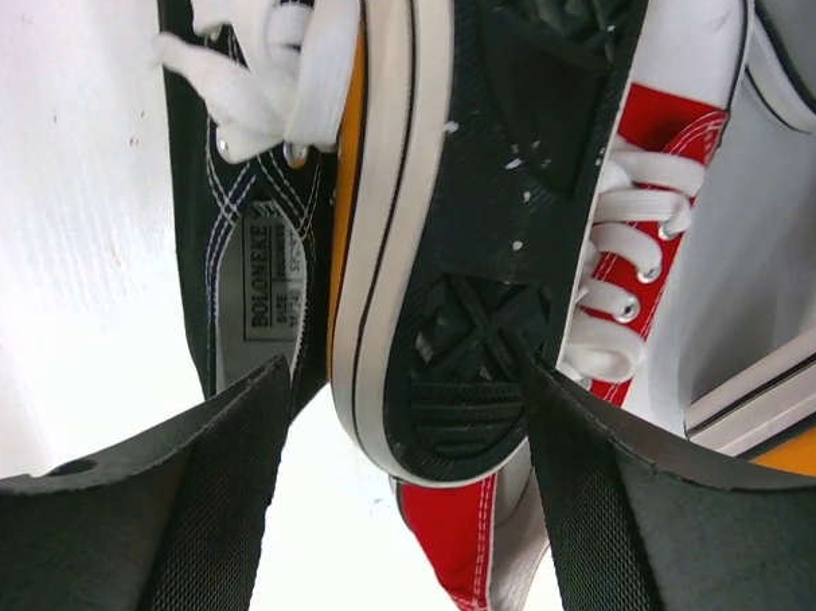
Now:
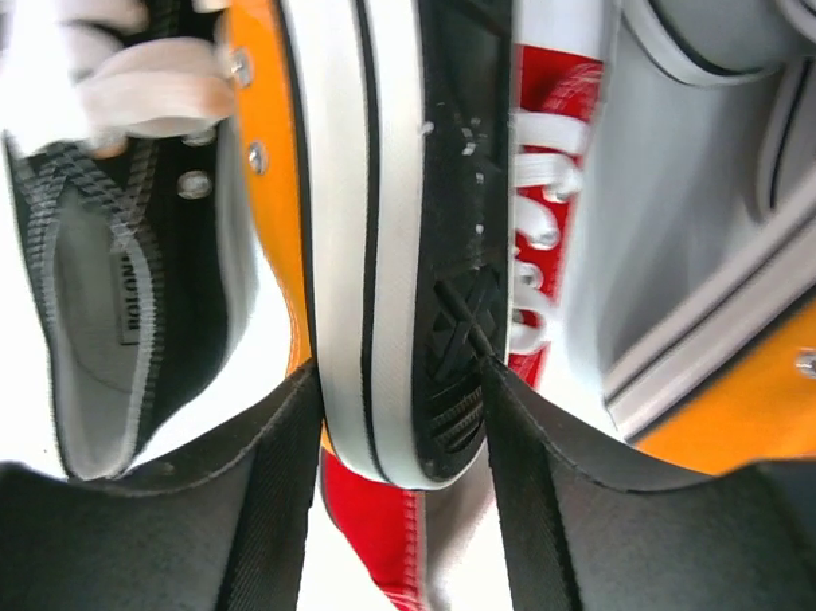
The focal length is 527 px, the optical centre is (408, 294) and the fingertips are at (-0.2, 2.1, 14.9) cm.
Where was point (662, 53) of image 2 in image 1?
[779, 101]
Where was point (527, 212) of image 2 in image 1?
[635, 245]
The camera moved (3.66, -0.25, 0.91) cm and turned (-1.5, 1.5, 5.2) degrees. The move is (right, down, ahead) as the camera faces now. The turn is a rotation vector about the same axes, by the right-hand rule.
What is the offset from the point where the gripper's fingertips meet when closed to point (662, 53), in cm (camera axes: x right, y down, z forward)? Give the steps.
In image 1: (779, 101)
Lens distortion: small
With the camera's turn undone = (779, 101) rotated by (1.5, -1.5, -5.2) degrees = (743, 57)
Shift in x = 743 - 662 = 81 px
Pixels from centre = 743 - 408 = 335 px
Depth = (focal length * move right - pixels from centre * move ahead) / shift = (527 * 3.66 - 335 * 0.91) / 81 = (1928.82 - 304.85) / 81 = 1623.97 / 81 = 20.0 cm
Right of the camera ≈ 9.8 cm
Down from the camera ≈ -9.3 cm
From the fingertips = (right, down, depth) - fingertips = (9.8, -9.3, 20.0) - (-0.2, 2.1, 14.9) = (10.0, -11.4, 5.1) cm
Between the fingers? no
